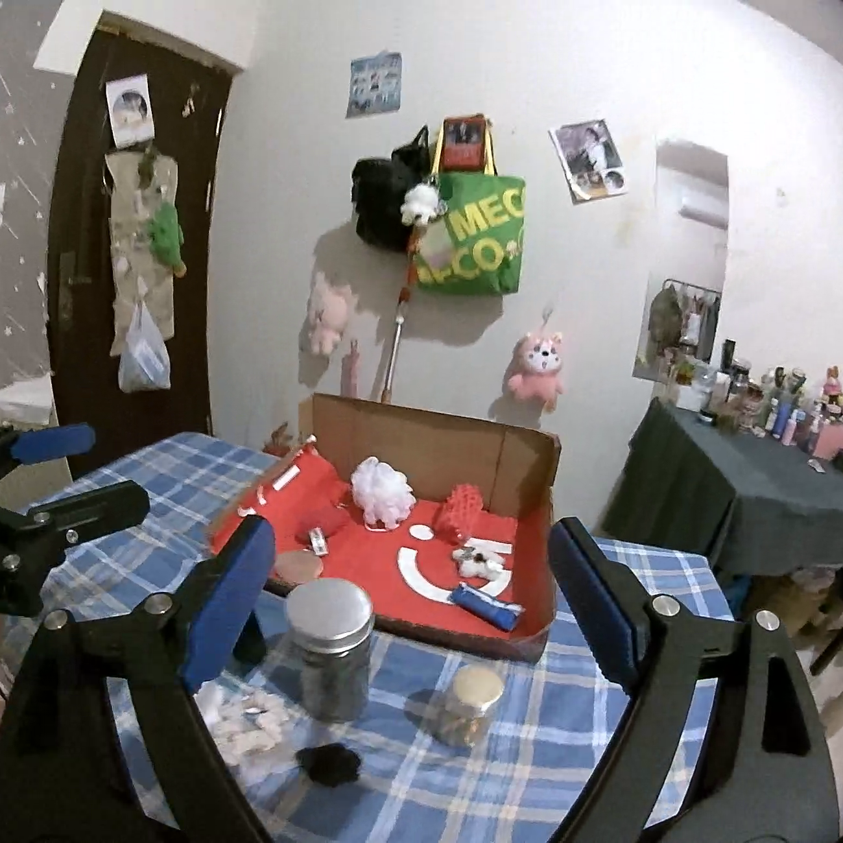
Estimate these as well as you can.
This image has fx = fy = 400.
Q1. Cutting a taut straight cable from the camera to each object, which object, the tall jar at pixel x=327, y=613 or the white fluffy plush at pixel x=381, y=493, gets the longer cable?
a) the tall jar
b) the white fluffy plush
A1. b

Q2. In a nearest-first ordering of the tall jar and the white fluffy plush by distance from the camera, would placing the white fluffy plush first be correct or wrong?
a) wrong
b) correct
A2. a

